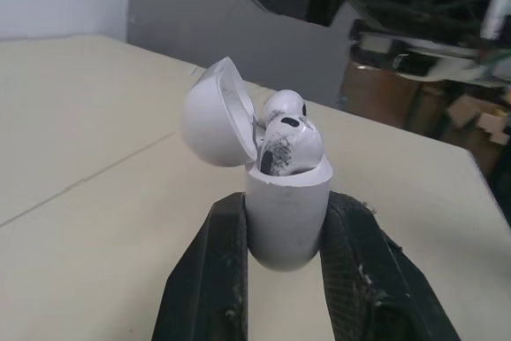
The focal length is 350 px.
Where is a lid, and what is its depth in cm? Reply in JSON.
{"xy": [219, 121], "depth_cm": 7.3}
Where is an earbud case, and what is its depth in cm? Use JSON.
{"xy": [286, 205], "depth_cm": 7.5}
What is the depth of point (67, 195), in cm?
27.5
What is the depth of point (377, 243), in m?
0.069
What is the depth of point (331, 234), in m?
0.078
